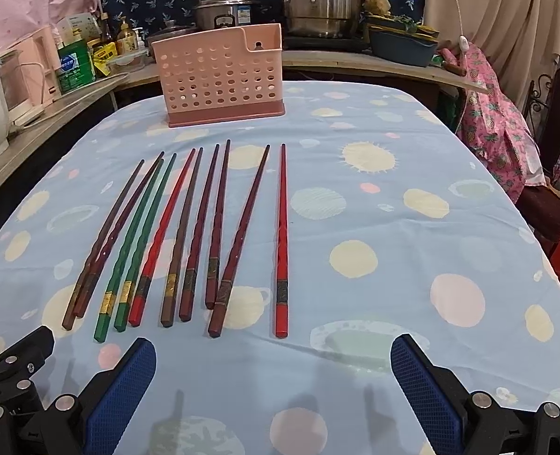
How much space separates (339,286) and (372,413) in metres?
0.09

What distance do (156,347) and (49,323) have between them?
0.356 feet

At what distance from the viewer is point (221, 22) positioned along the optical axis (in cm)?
80.6

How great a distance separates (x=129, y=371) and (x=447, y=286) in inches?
7.97

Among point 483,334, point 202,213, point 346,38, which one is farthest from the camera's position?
point 346,38

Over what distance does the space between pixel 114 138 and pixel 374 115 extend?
1.403 feet

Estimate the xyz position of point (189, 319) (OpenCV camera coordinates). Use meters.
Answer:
(-0.059, 0.059, 0.175)

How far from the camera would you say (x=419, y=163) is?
0.31 m

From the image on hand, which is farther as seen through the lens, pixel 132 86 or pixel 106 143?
pixel 132 86

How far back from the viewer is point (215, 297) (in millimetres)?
182

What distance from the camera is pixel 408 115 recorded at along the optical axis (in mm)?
430

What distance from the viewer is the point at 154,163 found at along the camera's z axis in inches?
12.92

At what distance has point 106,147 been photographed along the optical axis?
1.315 ft

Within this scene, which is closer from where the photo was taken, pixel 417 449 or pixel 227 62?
pixel 417 449

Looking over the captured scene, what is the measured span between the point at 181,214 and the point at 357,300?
0.544 ft

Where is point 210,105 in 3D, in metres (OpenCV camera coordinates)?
(-0.104, -0.187, 0.404)

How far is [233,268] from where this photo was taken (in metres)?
0.20

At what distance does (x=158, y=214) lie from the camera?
0.26 m

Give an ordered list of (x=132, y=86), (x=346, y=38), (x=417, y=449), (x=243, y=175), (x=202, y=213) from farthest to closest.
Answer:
(x=346, y=38) > (x=132, y=86) > (x=243, y=175) > (x=202, y=213) > (x=417, y=449)

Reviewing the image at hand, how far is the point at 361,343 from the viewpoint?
6.22 inches

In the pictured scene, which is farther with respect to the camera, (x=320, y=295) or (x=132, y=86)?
(x=132, y=86)

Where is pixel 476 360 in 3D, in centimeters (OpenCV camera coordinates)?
(12.7, 8.1, 13.9)

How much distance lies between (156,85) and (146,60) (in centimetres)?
22.9
